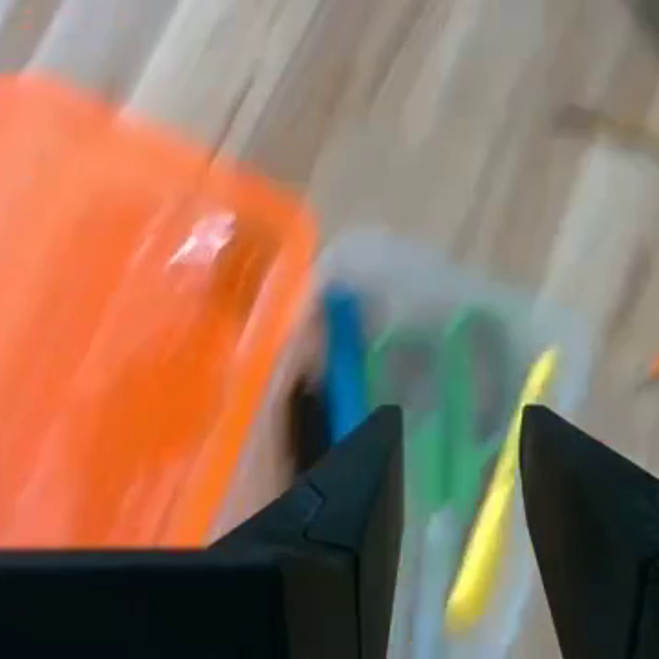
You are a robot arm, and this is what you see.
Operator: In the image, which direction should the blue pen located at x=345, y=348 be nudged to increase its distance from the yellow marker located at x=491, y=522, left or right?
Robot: Left.
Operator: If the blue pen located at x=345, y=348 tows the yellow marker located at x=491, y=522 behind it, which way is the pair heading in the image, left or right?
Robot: Left.
